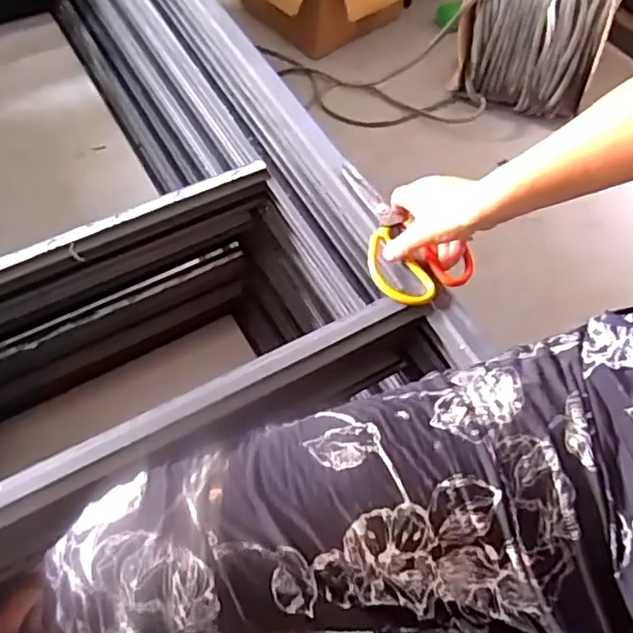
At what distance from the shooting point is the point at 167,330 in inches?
38.00

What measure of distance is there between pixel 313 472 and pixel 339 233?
15.52 inches

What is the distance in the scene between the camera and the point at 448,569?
413mm

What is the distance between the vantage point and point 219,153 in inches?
37.56

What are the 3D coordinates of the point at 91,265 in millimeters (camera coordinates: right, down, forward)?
(-291, -67, 782)

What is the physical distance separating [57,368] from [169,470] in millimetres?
549

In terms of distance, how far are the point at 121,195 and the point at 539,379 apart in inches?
39.65

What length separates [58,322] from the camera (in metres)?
0.843

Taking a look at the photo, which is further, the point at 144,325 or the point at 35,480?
the point at 144,325

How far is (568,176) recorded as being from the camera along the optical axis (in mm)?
496

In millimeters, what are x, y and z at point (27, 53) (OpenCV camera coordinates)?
(-674, -614, 1362)

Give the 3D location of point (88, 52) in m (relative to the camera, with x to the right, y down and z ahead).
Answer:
(-0.523, -0.606, 1.344)

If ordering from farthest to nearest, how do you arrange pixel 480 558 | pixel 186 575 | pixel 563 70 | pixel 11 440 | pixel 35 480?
pixel 563 70
pixel 11 440
pixel 35 480
pixel 480 558
pixel 186 575

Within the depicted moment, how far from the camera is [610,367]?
1.432ft

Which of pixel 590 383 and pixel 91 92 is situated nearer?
pixel 590 383

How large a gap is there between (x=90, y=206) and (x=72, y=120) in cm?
22.6

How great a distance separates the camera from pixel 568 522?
41.7cm

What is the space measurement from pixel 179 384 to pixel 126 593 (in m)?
0.621

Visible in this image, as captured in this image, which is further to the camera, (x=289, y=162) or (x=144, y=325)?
(x=144, y=325)

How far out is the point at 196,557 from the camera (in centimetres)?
37.9

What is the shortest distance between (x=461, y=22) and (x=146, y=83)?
2.145 ft

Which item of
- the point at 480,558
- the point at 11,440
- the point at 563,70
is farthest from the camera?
the point at 563,70

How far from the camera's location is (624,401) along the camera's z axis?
41.7 cm
